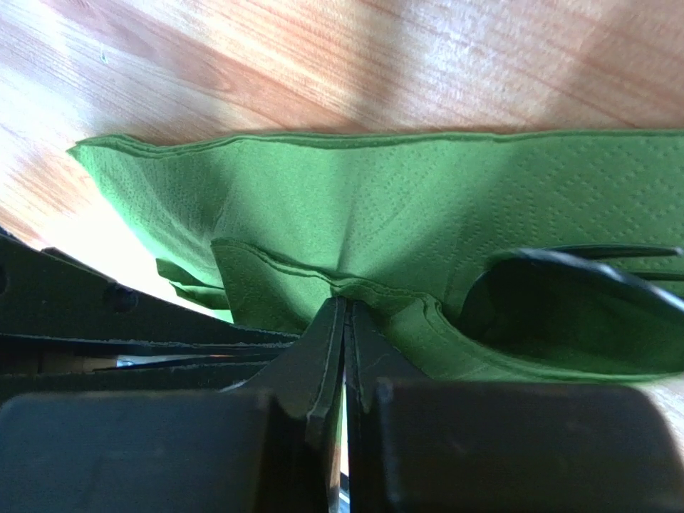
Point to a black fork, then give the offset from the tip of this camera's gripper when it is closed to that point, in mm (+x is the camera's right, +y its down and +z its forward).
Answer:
(625, 252), offset (50, -17, -68)

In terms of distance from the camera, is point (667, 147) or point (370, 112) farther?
point (370, 112)

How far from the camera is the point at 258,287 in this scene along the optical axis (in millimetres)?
167

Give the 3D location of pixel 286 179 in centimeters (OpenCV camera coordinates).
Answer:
(-1.5, -2.1, 12.2)

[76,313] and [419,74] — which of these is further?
[76,313]

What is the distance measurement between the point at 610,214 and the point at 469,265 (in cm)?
3.3

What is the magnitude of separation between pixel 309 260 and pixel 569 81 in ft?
0.292

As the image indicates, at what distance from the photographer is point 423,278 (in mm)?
117

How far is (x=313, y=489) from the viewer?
2.38 inches

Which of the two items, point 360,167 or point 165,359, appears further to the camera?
point 165,359

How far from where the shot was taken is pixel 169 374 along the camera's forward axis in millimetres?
125

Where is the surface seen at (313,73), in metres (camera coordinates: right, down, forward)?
(-0.006, -0.038, 0.096)

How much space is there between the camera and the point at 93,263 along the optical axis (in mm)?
299

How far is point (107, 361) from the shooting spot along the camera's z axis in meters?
0.122

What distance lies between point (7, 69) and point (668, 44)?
214mm

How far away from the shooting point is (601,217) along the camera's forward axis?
0.080 metres

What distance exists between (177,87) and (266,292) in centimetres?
7.4

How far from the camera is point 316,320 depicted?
122 mm
